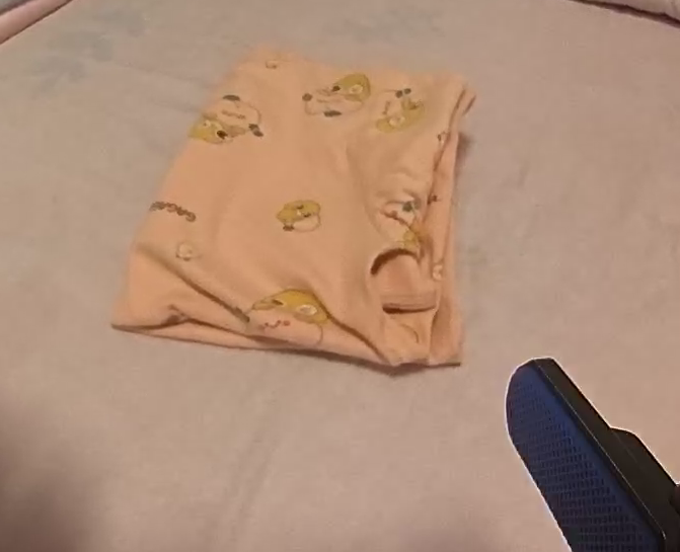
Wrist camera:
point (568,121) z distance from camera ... 429 millimeters
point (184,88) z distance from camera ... 466 millimeters
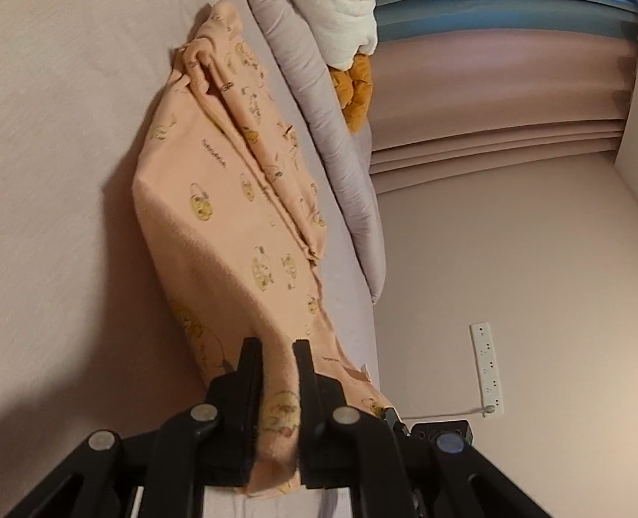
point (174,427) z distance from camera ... 64 millimeters
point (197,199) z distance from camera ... 214 millimeters
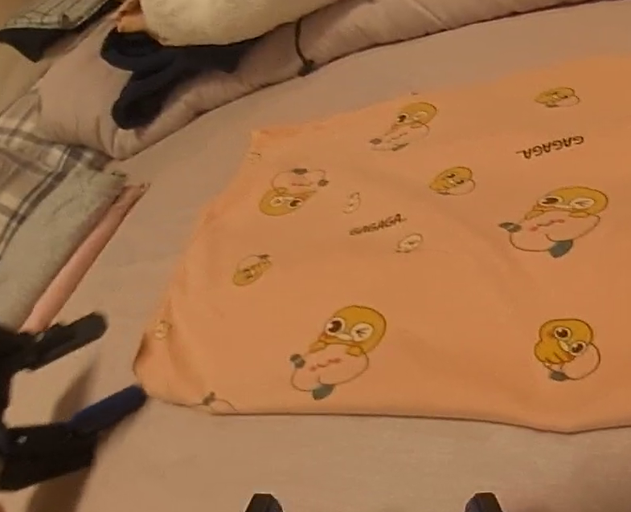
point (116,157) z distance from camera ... 836 millimeters
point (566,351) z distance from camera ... 157 millimeters
